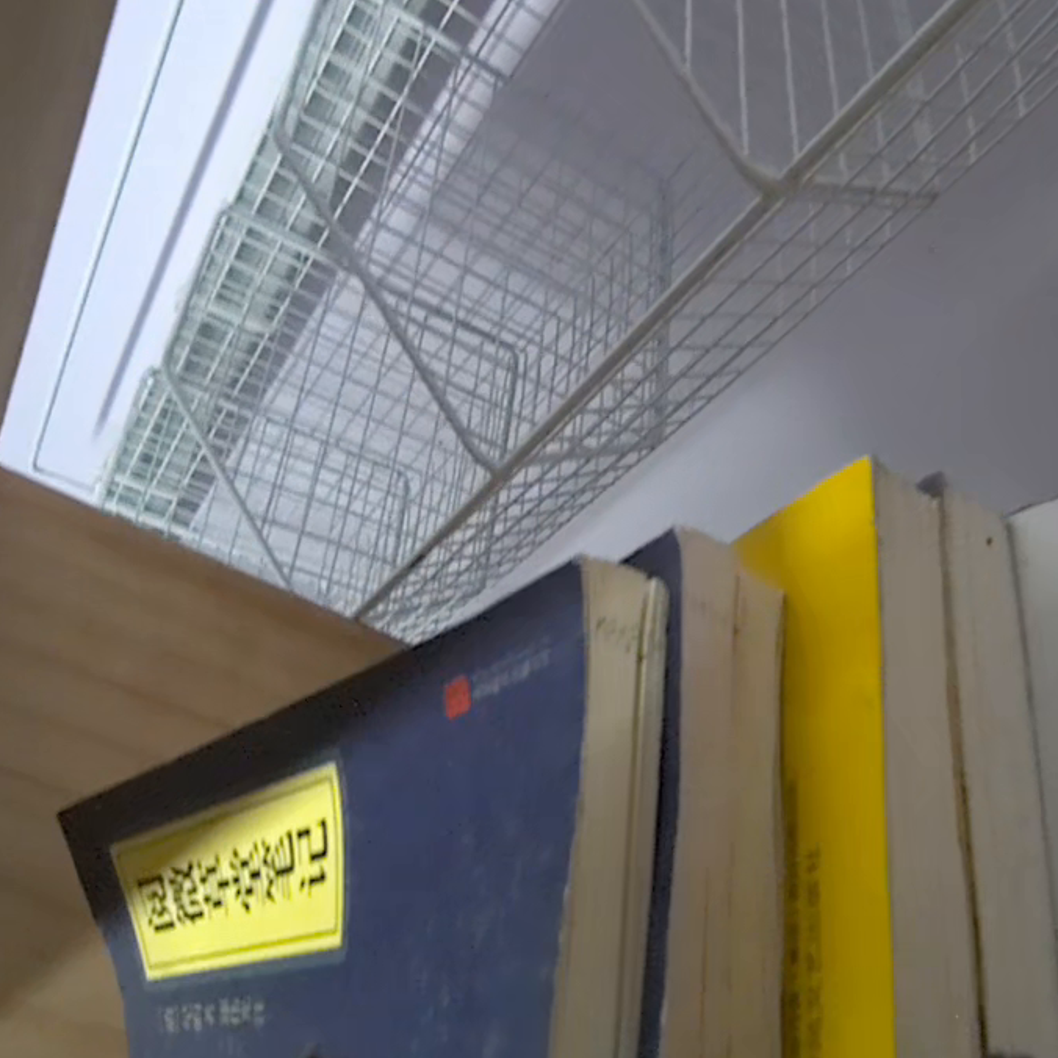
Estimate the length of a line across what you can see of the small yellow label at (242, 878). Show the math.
Actual size ≈ 3.0 cm
Edge pixels: (223, 807), (264, 961)
Size in pixels = √((264 - 223)² + (961 - 807)²) = 159 px
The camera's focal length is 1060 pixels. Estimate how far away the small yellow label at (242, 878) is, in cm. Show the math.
Distance = focal length · actual size / size in pixels = 1060 · 3.0 / 159 = 20.0 cm
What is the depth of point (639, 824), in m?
0.139
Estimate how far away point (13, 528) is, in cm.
31.7
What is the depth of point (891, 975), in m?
0.129
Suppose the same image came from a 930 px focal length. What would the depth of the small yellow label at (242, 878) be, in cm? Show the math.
Distance = focal length · actual size / size in pixels = 930 · 3.0 / 159 = 17.5 cm
